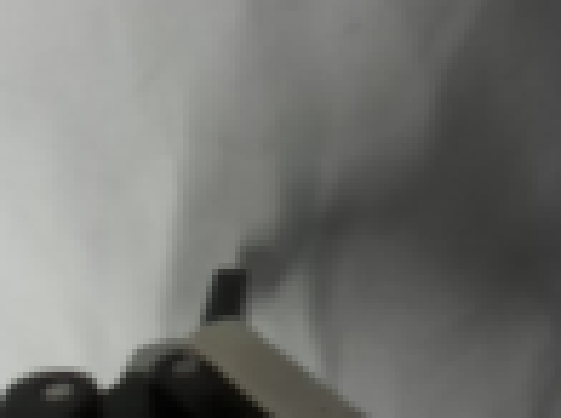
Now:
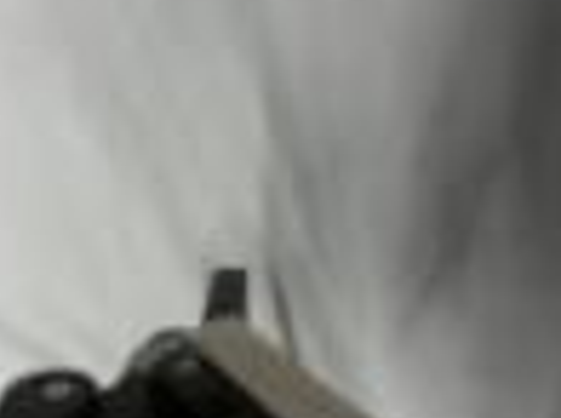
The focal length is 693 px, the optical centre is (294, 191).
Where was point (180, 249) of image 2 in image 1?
hidden
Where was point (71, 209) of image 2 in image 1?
[25, 302]
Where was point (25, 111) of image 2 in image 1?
out of view
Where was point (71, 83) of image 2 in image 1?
[49, 161]
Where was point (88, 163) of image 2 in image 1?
[56, 256]
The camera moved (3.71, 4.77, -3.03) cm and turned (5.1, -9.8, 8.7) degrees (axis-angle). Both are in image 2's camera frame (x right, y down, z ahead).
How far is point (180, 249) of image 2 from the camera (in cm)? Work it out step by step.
In image 1: hidden, so can't triangulate
Depth ≈ 20.8 cm
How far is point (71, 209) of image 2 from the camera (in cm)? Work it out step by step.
In image 1: (25, 302)
Lens distortion: small
With the camera's turn undone = (25, 302) rotated by (-5.1, 9.8, -8.7) degrees = (173, 389)
Shift in y = 389 − 209 = 180 px
Pixels from centre = 389 − 191 = 198 px
Depth = (focal length × move down − pixels from centre × move ahead) ÷ shift = (693 × 4.77 − 198 × (-3.03)) ÷ 180 = (3305.61 − (-599.94)) ÷ 180 = 3905.55 ÷ 180 = 21.7 cm
